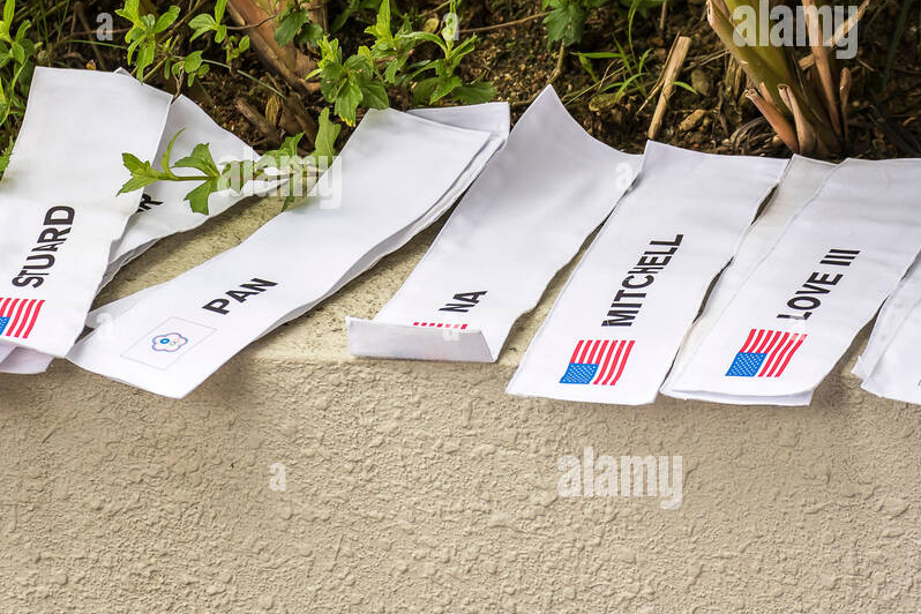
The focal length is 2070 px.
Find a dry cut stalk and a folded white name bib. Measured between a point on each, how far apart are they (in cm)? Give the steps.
Dry cut stalk: at (810, 8), depth: about 155.6 cm
Folded white name bib: at (285, 257), depth: about 160.0 cm
Offset in the image plane: about 43.8 cm
Depth offset = 160.0 - 155.6 = 4.4 cm
Straight-line distance = sqrt(offset in the image plane^2 + depth offset^2) = sqrt(43.8^2 + 4.4^2) = 44.0 cm
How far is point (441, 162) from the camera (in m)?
1.658
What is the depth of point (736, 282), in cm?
152.3
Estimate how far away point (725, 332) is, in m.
1.476
